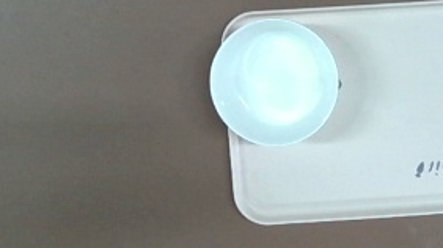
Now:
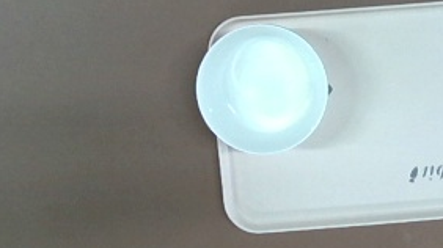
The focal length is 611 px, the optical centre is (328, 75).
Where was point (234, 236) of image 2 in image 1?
[243, 228]
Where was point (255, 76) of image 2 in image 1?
[266, 69]
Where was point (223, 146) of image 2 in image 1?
[235, 138]
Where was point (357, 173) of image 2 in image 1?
[364, 167]
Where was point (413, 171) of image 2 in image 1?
[420, 166]
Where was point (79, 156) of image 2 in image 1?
[92, 146]
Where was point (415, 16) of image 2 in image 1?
[424, 14]
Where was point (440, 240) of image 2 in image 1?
out of view
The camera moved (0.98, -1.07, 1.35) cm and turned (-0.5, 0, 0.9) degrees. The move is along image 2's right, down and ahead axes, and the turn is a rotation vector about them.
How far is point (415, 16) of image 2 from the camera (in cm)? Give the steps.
In image 1: (424, 14)
Lens distortion: small
With the camera's turn undone = (424, 14) rotated by (0.5, 0, -0.9) degrees = (423, 7)
Shift in y = 7 - 16 = -9 px, too small to triangulate
Depth: about 60.1 cm
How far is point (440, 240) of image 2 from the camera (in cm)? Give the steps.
In image 1: out of view, so can't triangulate
Depth: about 63.0 cm
